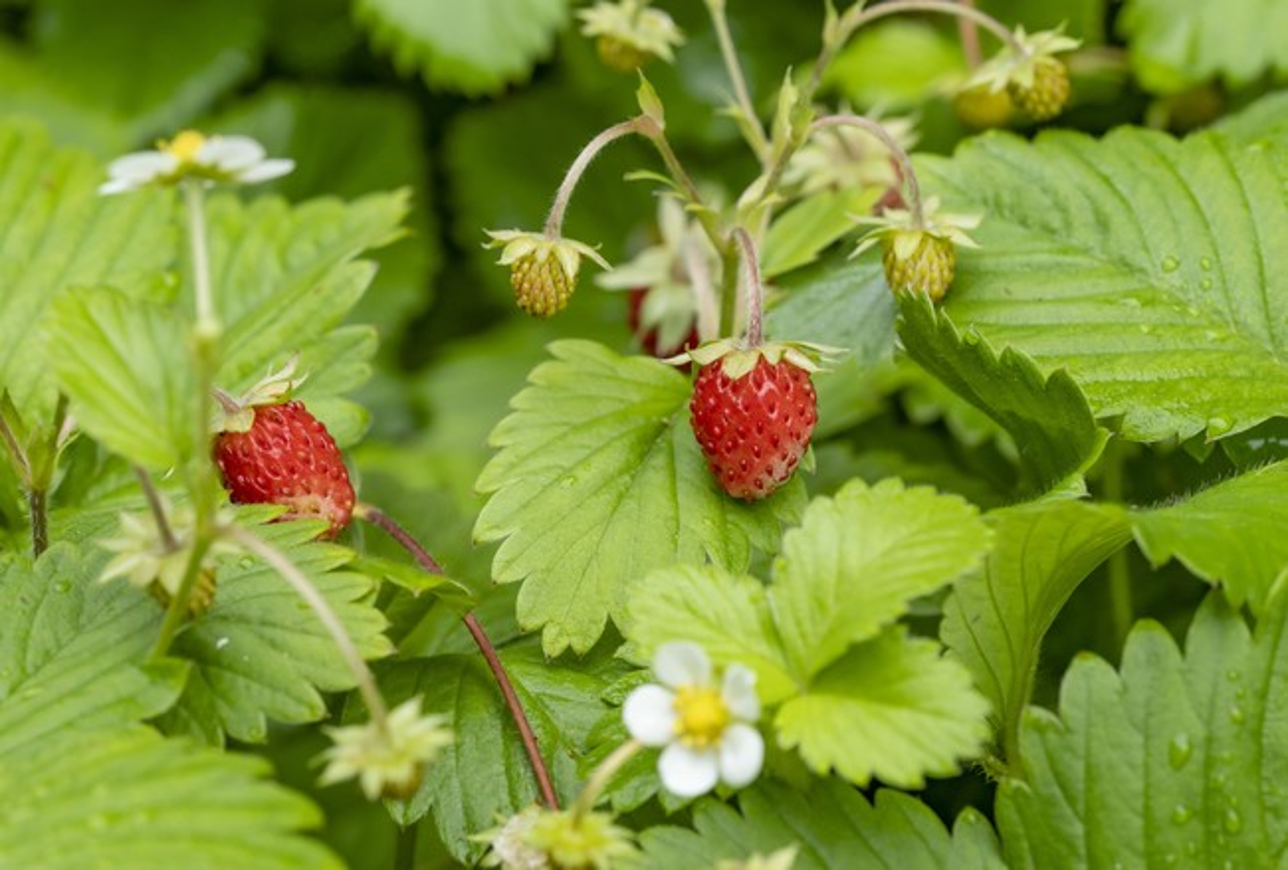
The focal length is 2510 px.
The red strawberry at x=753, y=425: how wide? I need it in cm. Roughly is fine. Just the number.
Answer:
1
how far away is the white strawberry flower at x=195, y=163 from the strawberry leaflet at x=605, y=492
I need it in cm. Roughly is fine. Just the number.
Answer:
5
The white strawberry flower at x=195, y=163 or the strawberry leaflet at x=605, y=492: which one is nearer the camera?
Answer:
white strawberry flower
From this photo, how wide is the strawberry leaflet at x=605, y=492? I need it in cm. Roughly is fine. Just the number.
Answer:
3
